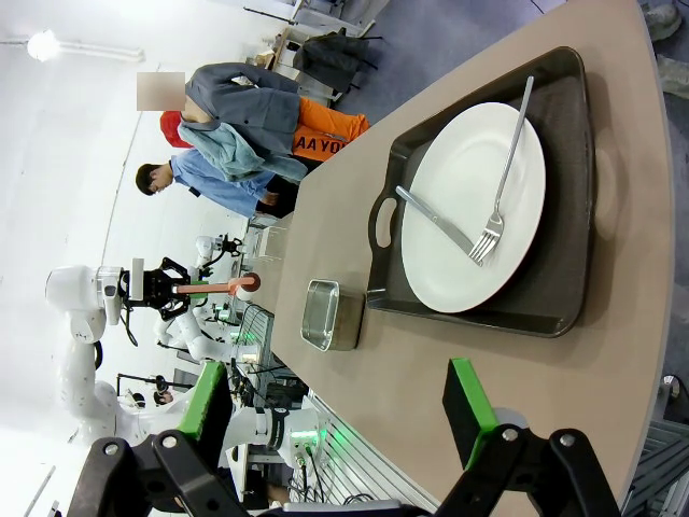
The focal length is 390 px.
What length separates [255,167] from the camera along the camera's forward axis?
196.4cm

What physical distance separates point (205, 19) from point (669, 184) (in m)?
4.644

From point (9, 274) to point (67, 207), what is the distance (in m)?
1.158

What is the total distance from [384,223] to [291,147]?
1.404 m

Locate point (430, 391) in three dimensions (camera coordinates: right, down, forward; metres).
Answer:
(0.107, 0.159, 0.469)

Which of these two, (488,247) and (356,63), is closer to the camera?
(488,247)

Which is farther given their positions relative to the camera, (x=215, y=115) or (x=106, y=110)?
(x=106, y=110)

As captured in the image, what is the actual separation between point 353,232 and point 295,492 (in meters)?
0.928

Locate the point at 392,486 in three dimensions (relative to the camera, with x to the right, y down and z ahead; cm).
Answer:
(9.9, 46.4, 72.9)

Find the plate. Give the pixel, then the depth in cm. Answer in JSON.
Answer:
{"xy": [475, 215], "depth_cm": 44.0}

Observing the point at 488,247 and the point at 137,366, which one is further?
the point at 137,366

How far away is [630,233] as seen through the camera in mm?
259

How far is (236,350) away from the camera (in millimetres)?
2183

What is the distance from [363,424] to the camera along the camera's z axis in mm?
603

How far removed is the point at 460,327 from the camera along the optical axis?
0.445 metres

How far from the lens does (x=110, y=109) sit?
3.809 metres

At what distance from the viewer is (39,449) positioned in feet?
11.222

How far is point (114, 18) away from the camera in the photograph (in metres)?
3.277
